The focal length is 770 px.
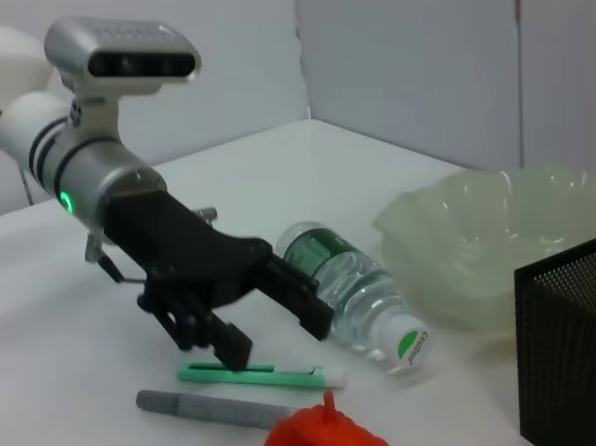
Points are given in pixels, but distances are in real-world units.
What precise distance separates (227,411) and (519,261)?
0.28 meters

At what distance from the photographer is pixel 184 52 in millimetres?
503

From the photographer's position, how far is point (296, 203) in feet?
2.74

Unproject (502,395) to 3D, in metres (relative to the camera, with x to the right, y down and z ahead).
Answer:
(0.129, 0.109, 0.496)

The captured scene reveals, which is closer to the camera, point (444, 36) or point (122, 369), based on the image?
point (122, 369)

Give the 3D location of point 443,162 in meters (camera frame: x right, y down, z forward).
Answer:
(0.165, -0.069, 0.879)

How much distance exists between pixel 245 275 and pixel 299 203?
39.5 cm

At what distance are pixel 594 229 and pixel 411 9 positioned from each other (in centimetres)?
33.2

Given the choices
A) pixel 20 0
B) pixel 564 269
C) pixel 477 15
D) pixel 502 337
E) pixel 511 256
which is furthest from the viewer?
pixel 20 0

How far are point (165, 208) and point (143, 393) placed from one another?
14.1cm

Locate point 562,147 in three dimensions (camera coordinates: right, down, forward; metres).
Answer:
(0.244, -0.070, 0.725)

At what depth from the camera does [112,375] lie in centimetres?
57.9

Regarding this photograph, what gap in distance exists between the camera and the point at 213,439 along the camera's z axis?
1.629ft

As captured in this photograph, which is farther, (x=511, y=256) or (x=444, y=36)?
(x=444, y=36)

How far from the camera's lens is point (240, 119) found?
1075 mm

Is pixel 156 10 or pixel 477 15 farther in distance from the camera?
pixel 156 10

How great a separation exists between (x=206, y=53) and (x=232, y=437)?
64.2cm

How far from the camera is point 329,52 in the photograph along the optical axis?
102.2 cm

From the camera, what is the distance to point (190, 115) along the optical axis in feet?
3.40

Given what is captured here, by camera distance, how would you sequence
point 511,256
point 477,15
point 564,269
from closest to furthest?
point 564,269, point 511,256, point 477,15

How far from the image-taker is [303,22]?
1050 millimetres

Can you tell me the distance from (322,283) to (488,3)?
1.154ft

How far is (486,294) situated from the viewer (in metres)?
0.55
